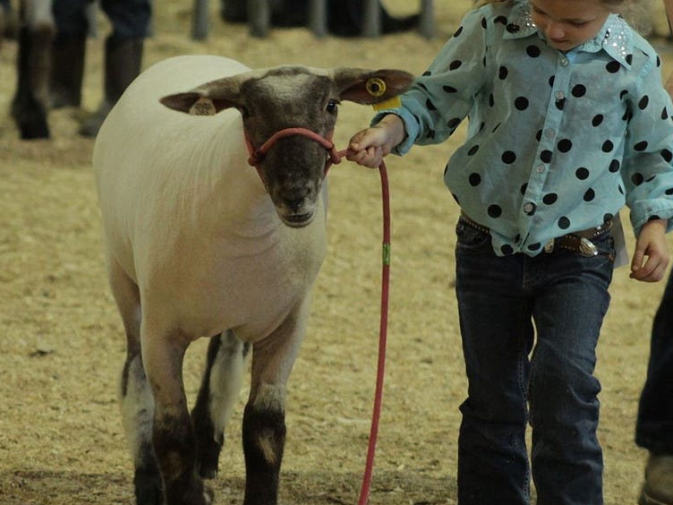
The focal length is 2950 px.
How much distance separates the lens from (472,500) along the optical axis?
21.1ft

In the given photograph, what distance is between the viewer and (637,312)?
36.7 feet

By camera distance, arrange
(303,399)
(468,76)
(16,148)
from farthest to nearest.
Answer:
(16,148), (303,399), (468,76)

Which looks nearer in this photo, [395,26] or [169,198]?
[169,198]

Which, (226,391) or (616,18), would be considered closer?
(616,18)

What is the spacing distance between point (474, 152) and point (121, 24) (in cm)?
830

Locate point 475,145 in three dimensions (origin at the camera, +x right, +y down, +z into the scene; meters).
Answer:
(0.30, -0.23, 6.39)

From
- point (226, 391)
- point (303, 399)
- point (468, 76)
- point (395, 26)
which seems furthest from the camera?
point (395, 26)

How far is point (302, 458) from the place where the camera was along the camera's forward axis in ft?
26.9

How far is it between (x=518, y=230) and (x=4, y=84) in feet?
35.2

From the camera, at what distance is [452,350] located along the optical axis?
10.2m

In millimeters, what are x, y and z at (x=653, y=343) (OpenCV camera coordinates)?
(811, 232, 7537)

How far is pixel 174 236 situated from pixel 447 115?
0.66m

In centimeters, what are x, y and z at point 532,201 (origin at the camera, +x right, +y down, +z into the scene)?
(41, -11, 618)

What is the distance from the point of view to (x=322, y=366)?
9.75m

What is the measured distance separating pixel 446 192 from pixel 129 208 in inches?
271

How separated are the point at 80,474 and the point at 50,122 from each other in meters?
7.41

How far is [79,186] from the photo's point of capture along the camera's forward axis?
13144 millimetres

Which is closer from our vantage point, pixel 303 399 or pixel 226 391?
pixel 226 391

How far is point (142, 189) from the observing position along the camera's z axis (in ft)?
22.5

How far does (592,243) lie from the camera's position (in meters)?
6.31

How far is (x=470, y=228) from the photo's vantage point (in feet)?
21.1

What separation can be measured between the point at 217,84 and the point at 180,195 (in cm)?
46
